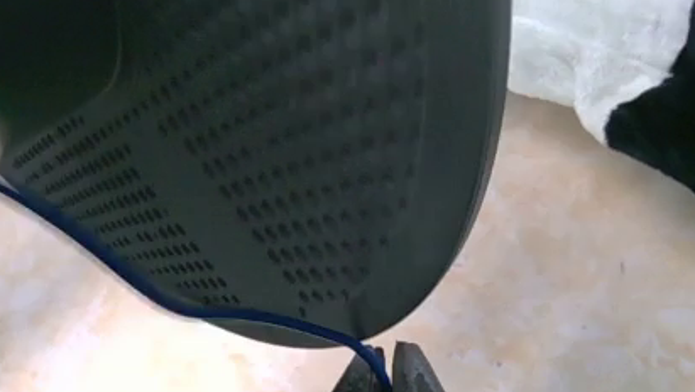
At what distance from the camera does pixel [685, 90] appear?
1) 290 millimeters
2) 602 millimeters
1)
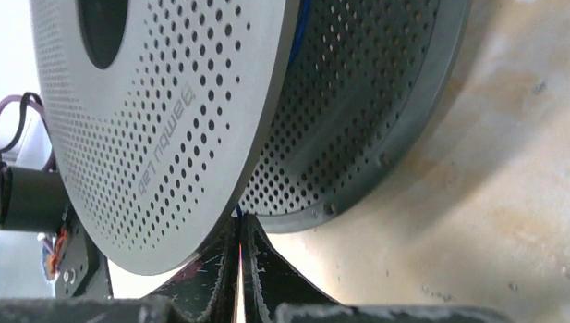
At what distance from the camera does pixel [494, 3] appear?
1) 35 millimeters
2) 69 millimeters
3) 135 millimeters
3)
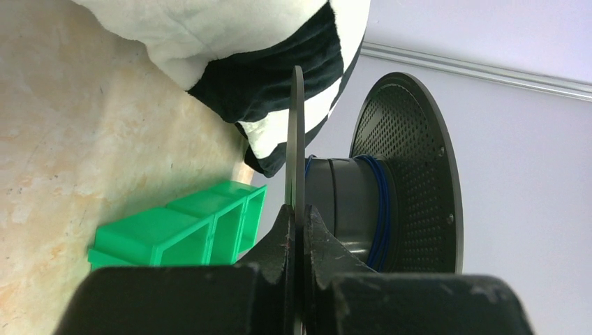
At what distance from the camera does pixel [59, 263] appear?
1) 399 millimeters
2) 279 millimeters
2)
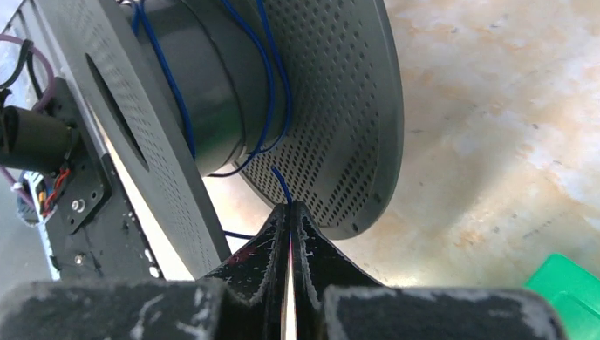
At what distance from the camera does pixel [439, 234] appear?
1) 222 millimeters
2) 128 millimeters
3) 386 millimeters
1)
